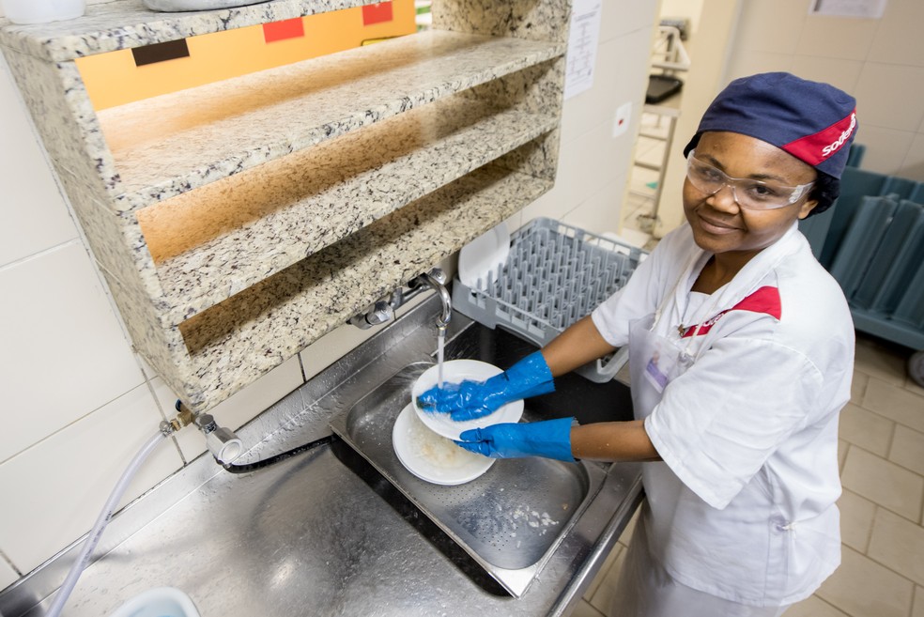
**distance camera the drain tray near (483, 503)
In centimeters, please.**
About 117 cm.

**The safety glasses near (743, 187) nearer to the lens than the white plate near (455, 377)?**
Yes.

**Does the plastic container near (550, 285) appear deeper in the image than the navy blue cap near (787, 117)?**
Yes.

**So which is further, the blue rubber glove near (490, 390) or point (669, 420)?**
The blue rubber glove near (490, 390).

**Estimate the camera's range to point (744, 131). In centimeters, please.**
About 85 cm.

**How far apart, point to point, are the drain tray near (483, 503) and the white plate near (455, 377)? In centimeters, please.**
About 27 cm.

